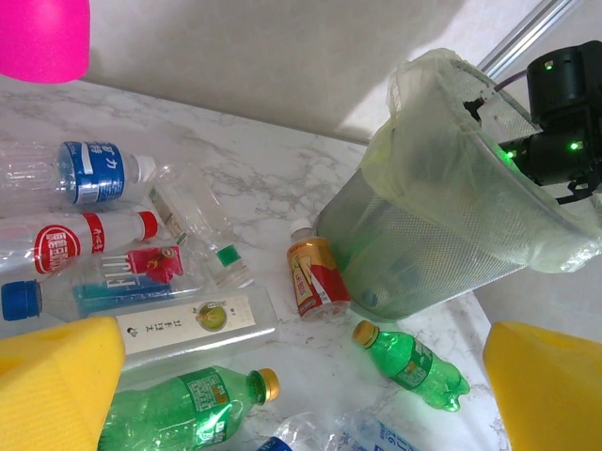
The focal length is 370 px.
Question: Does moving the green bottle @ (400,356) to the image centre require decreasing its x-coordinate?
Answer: yes

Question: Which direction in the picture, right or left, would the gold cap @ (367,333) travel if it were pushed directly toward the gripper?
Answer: left

